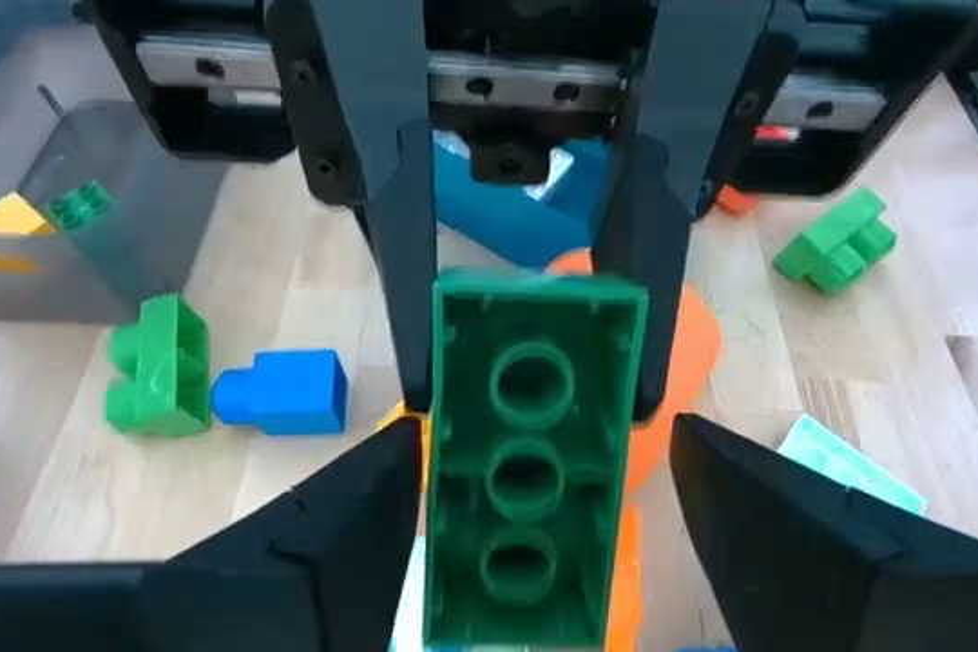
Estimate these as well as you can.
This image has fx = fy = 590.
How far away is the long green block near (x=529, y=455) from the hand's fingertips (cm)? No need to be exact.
1 centimeter
